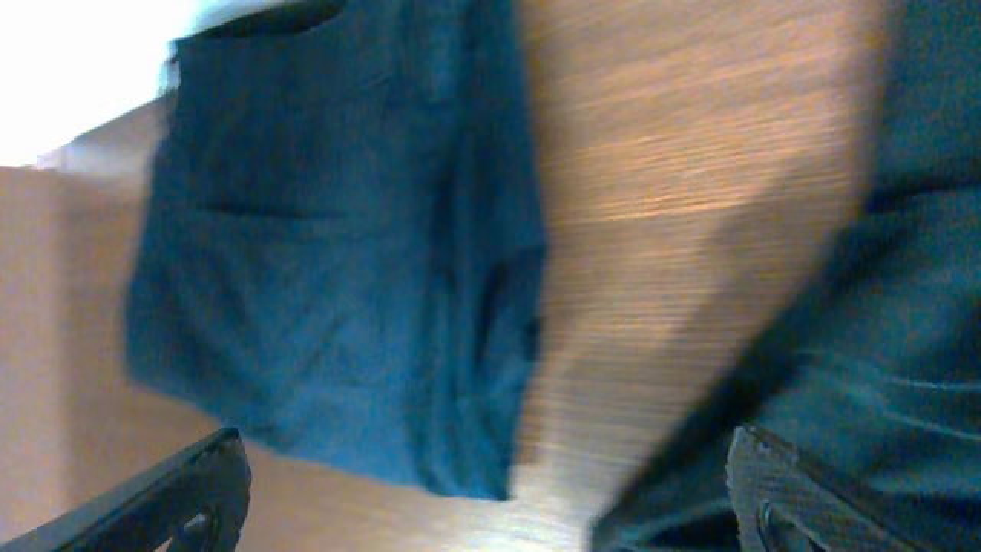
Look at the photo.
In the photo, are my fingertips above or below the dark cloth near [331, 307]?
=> below
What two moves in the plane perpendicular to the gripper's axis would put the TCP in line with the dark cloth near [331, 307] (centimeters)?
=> left by 7.9 cm; down by 5.0 cm
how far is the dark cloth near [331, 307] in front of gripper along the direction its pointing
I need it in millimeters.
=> 144 mm
